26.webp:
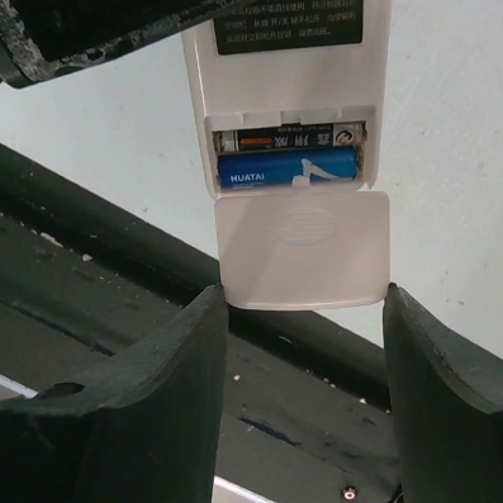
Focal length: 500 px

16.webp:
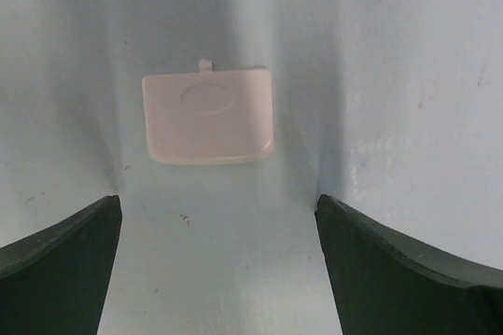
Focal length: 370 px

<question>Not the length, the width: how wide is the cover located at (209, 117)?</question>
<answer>51 mm.</answer>
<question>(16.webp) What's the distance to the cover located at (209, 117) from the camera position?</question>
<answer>144 mm.</answer>
